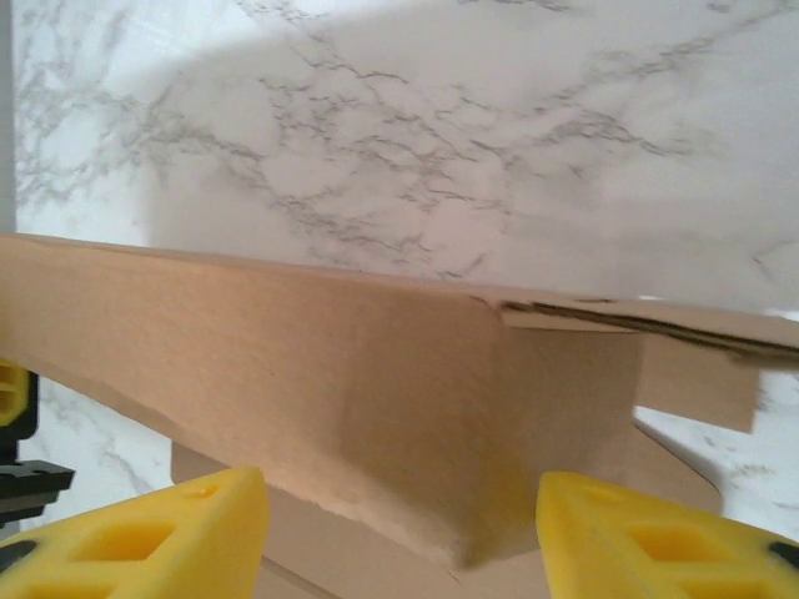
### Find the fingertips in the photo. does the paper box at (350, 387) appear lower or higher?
higher

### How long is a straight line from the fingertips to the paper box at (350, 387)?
2.3 cm

